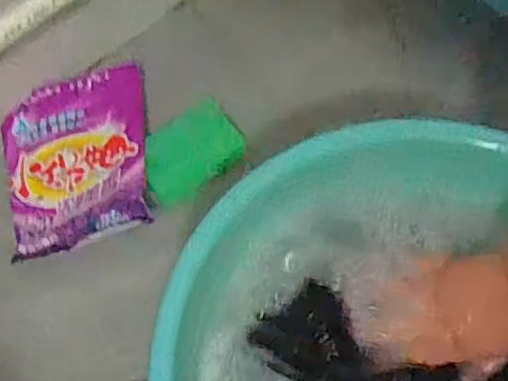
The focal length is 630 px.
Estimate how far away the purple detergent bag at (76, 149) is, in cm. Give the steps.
Edge pixels: (74, 77), (74, 247)
Physical size ≈ 18.0 cm
Apparent size = 247 − 77 = 170 px
Distance from the camera = focal length × physical size ÷ apparent size = 630 × 18.0 ÷ 170 = 66.7 cm
